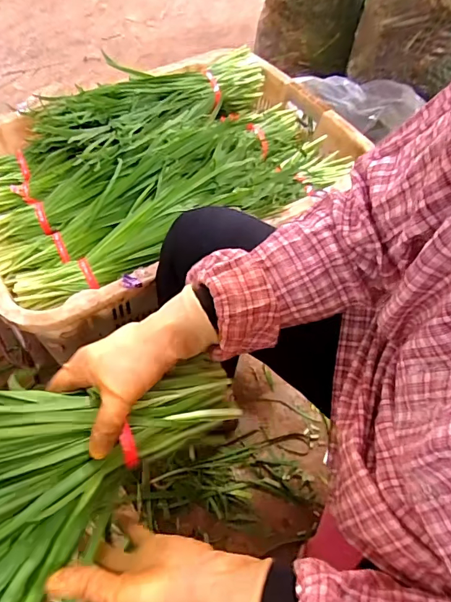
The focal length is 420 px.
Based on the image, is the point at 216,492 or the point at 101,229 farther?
the point at 216,492

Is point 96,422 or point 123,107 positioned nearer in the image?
point 96,422

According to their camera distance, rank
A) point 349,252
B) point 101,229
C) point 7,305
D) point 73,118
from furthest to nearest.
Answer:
point 73,118 → point 101,229 → point 7,305 → point 349,252

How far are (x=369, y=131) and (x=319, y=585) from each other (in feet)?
3.51

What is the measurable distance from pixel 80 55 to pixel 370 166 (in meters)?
1.54

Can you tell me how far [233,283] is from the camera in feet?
1.25

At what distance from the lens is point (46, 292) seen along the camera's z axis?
576mm

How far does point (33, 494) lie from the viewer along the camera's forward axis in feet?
1.07

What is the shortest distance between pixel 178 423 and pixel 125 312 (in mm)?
296

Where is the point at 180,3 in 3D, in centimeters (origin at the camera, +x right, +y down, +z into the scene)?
(-19.5, -123.7, 175.9)

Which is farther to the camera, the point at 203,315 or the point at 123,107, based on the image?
the point at 123,107

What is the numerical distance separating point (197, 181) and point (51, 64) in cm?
119.4

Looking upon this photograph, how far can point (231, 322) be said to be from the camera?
376 mm

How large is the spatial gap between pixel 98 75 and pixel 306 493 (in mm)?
1504

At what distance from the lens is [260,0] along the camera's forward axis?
171.0 centimetres

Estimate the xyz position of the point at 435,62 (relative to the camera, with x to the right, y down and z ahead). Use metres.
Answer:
(0.464, -0.534, 1.006)

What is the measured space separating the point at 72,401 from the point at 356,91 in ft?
3.38

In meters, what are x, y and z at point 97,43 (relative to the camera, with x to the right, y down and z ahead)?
(-0.490, -0.968, 1.558)

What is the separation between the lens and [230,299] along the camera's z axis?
37.3 centimetres

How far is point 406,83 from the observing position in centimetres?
104.5

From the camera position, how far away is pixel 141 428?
379 mm

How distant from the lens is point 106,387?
0.35 meters

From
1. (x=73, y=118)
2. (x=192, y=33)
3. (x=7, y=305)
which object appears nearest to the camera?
(x=7, y=305)
